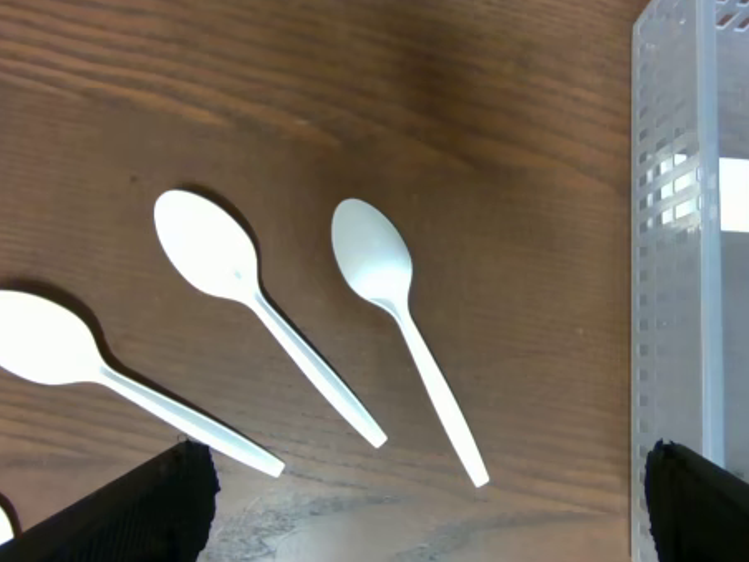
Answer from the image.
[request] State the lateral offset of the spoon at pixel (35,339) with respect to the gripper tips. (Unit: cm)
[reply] Lining my fingers up with the spoon at pixel (35,339) takes a sideways move of 19.1 cm left.
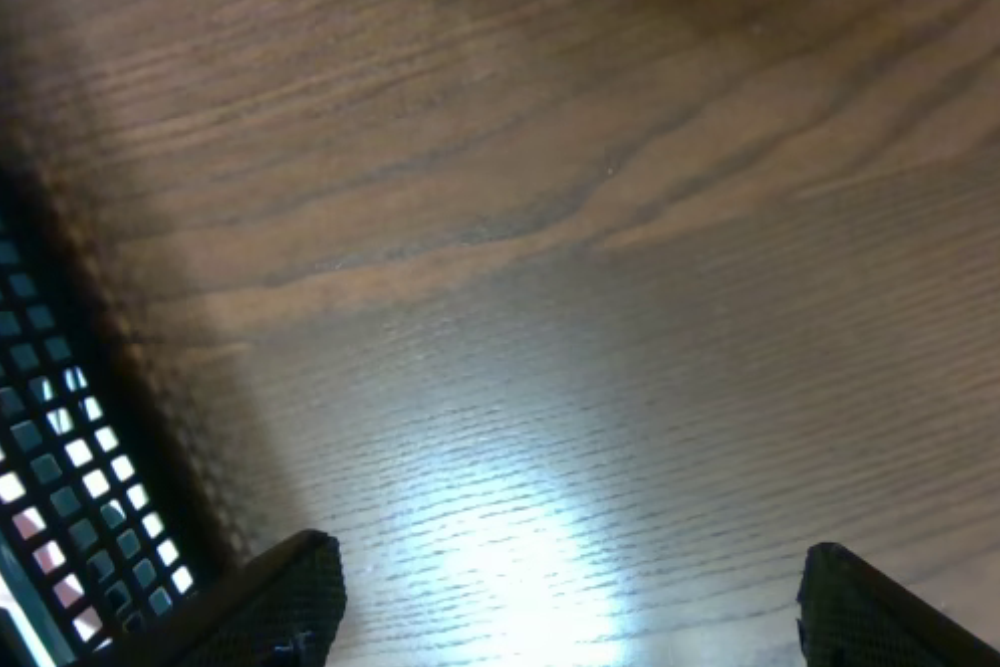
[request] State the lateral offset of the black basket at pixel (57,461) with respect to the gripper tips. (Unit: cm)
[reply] Lining my fingers up with the black basket at pixel (57,461) takes a sideways move of 17.2 cm left.
